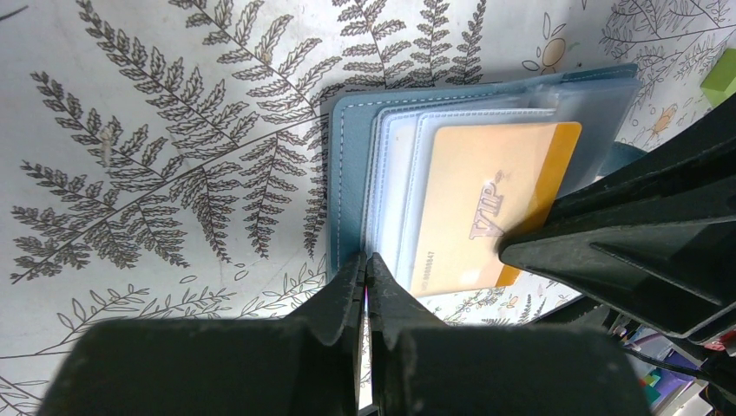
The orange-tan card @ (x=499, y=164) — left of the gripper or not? no
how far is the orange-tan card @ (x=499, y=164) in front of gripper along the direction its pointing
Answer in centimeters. That'd be 2.0 centimeters.
